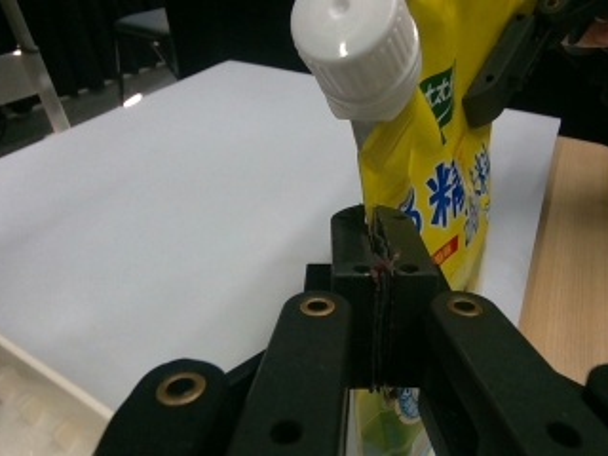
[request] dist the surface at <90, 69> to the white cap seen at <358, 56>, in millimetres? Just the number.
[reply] 2452
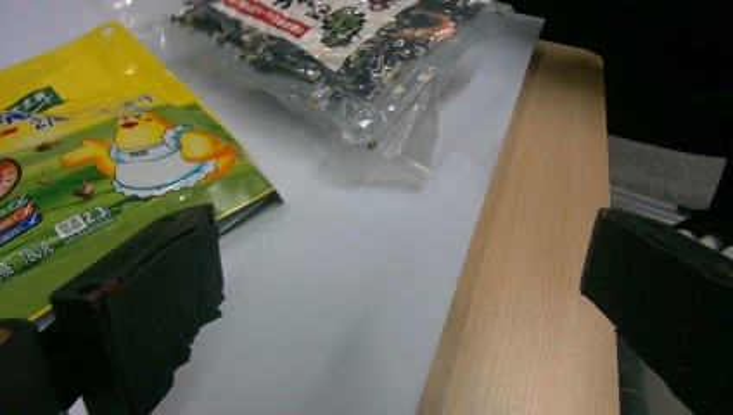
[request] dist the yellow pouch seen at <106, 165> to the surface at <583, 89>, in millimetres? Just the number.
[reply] 374
